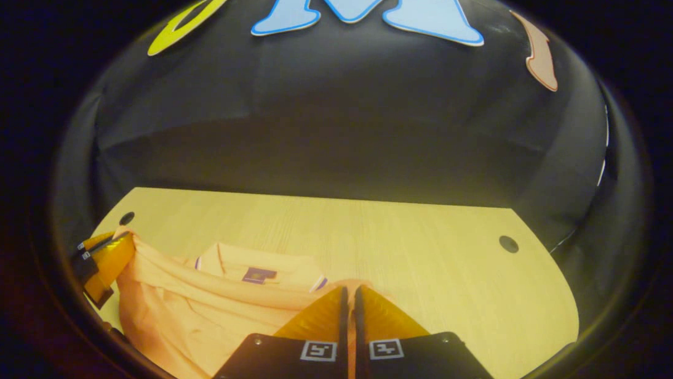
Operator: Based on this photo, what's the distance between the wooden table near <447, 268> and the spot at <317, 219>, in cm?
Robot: 21.6 centimetres
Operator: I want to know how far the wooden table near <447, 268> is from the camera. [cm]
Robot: 22.0 centimetres
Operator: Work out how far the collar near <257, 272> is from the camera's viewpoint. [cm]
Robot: 21.3 centimetres
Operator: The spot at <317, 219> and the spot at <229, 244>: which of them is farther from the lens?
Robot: The spot at <317, 219>
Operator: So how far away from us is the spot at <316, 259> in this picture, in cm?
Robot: 23.9 centimetres
